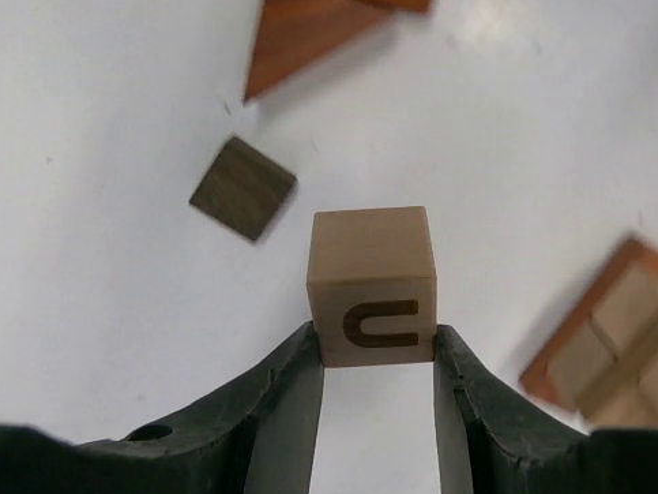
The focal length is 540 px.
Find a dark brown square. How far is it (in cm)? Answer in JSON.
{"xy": [243, 187], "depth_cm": 20.4}
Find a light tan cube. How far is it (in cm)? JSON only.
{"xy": [372, 272], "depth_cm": 12.9}
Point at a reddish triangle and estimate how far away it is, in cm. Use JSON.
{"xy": [303, 26], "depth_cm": 16.9}
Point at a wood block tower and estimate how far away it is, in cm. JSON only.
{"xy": [646, 345], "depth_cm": 19.6}
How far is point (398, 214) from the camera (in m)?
0.142
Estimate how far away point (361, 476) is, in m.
0.288
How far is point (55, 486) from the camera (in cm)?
3.8
